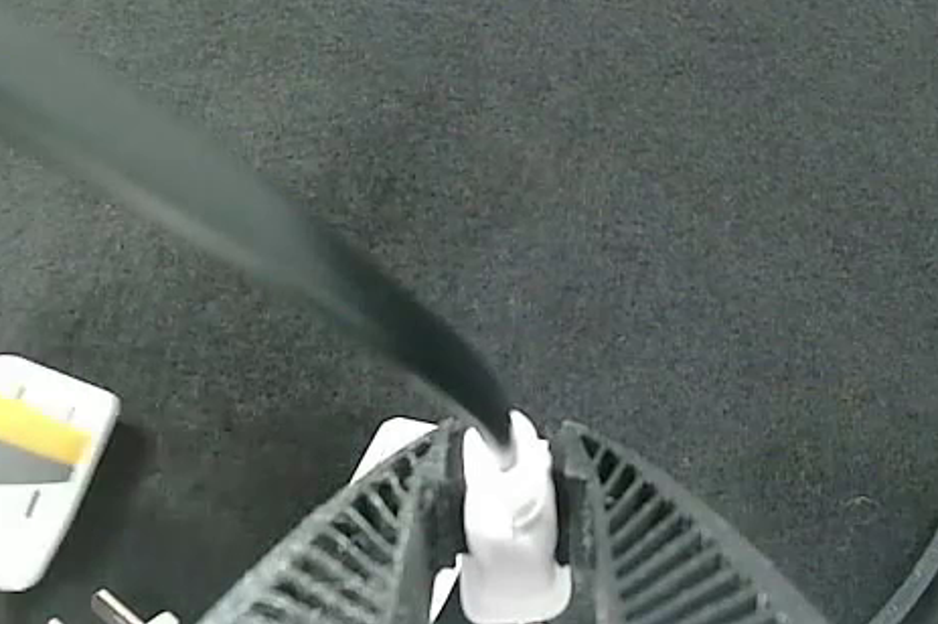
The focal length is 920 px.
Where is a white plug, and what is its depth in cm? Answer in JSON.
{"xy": [511, 578], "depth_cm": 12.3}
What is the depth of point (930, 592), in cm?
19.8
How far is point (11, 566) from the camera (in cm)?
20.6
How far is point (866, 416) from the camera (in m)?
0.22
